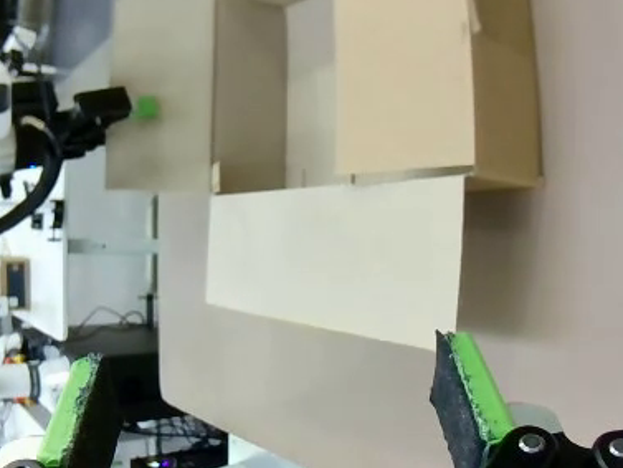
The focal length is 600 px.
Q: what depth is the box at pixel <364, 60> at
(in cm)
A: 47.5cm.
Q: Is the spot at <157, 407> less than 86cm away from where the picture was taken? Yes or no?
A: No.
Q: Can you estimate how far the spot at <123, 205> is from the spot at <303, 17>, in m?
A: 2.739m
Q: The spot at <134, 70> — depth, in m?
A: The spot at <134, 70> sits about 0.653m away.
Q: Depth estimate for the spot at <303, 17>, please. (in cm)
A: I'd say 70.3cm.
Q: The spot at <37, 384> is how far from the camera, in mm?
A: 1804mm, roughly.
